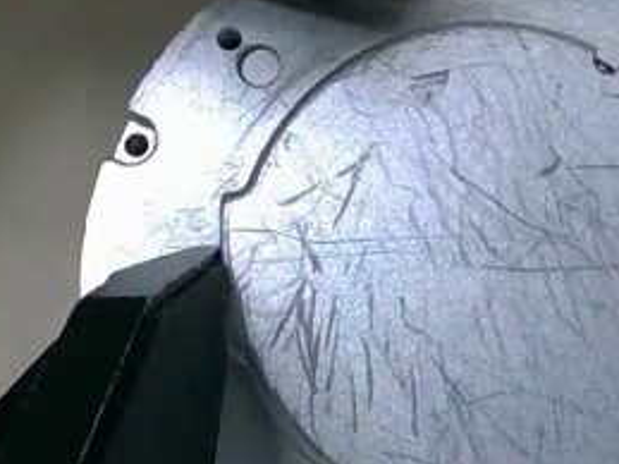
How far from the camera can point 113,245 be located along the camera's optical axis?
0.351ft

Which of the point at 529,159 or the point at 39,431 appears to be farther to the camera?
the point at 529,159

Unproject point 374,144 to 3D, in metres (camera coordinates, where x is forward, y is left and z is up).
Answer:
(0.103, -0.007, 0.010)

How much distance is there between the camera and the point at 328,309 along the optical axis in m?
0.101

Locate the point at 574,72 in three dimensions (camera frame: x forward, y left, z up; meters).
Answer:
(0.103, -0.030, 0.018)

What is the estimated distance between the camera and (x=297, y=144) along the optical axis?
10.5 cm

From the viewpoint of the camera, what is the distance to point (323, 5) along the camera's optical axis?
0.351ft

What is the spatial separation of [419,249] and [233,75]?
29 mm

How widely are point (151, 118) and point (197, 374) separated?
1.28 inches

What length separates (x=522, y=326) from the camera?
0.099 m

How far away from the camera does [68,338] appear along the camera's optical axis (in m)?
0.077

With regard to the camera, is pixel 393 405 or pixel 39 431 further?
pixel 393 405

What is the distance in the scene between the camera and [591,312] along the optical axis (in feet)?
0.324

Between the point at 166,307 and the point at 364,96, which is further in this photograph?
the point at 364,96

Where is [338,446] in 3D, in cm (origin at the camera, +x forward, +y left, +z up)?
(9.8, -0.3, -2.2)

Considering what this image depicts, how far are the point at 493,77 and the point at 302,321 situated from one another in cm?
3.4

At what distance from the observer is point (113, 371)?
7.3 centimetres

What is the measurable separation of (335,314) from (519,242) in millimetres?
21

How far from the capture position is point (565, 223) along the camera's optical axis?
0.100 meters

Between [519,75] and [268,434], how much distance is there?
47 mm
